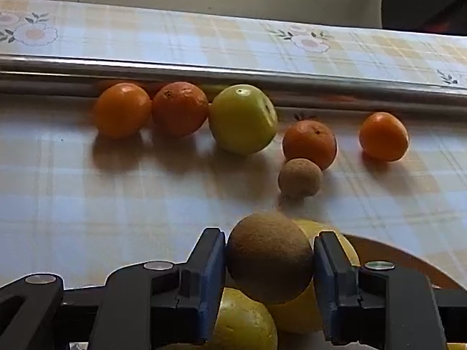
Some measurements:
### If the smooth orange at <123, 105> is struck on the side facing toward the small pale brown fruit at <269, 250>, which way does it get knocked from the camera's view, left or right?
Left.

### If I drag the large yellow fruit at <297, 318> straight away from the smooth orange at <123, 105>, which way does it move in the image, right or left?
Right.

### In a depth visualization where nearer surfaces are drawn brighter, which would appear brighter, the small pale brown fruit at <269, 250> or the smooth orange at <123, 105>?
The small pale brown fruit.

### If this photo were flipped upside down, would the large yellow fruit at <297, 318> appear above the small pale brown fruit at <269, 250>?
Yes.

